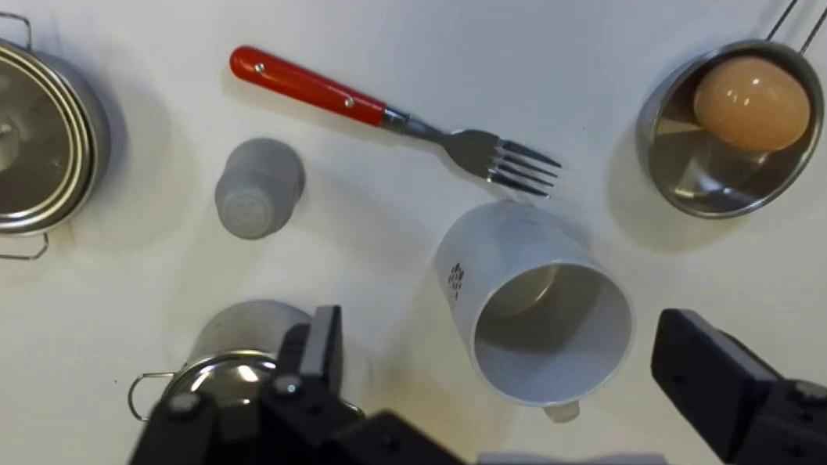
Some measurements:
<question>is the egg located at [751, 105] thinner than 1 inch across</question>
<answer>No</answer>
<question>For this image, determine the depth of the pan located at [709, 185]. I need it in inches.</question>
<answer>The camera is 13.2 inches from the pan located at [709, 185].</answer>
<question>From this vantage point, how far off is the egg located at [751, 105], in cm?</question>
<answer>It's 29.3 centimeters away.</answer>
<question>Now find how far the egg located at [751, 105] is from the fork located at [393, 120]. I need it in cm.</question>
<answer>Looks like 18.4 centimeters.</answer>
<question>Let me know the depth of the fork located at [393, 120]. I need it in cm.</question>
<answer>It's roughly 32.0 centimeters from the lens.</answer>
